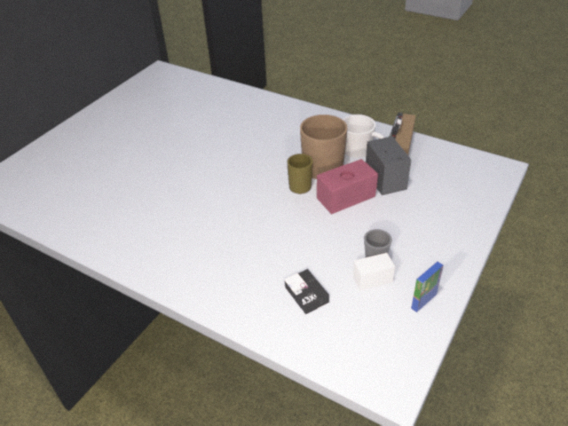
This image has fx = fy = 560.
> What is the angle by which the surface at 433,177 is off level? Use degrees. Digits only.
0
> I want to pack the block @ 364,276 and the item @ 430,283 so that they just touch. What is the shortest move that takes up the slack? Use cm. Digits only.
5
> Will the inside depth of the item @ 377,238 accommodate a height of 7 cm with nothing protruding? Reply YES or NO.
NO
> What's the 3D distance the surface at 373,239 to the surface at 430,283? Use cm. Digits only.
14
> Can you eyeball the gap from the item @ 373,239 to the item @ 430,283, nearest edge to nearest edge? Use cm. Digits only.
9
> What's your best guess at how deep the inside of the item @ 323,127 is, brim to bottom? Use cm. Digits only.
10
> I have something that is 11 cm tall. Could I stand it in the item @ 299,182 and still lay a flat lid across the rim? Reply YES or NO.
NO
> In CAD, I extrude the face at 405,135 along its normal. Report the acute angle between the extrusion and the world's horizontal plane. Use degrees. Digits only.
90
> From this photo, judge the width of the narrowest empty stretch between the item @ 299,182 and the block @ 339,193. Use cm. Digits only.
2
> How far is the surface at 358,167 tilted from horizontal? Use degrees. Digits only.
0
